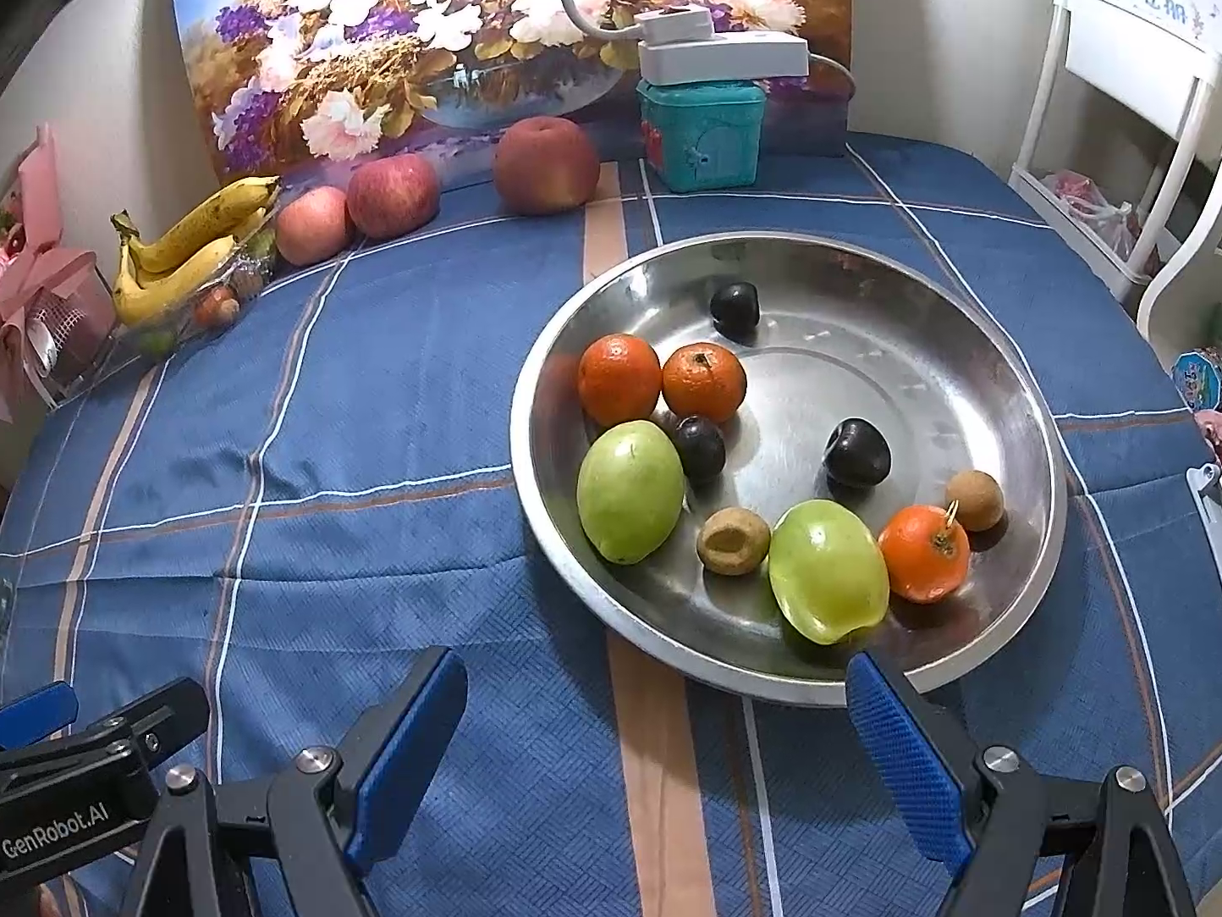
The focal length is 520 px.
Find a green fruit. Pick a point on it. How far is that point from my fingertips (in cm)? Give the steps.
Where the fingertips would meet: pixel (657, 653), depth ≈ 12.9 cm
Green fruit: pixel (629, 492), depth ≈ 17.6 cm
Ahead = object depth - fingertip depth = 17.6 - 12.9 = 4.7 cm
Right of the fingertips ≈ -0.9 cm
Down from the fingertips ≈ -4.3 cm
Straight-line distance = √(ahead² + right² + down²) = √(4.7² + (-0.9)² + (-4.3)²) = 6.4 cm
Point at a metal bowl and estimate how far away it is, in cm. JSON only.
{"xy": [855, 335], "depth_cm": 25.3}
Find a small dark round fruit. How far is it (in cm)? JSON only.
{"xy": [855, 454], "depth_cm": 19.6}
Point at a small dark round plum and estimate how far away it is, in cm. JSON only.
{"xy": [737, 301], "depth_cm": 24.4}
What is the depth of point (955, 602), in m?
0.174
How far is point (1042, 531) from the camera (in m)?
0.163
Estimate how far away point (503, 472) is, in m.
0.220
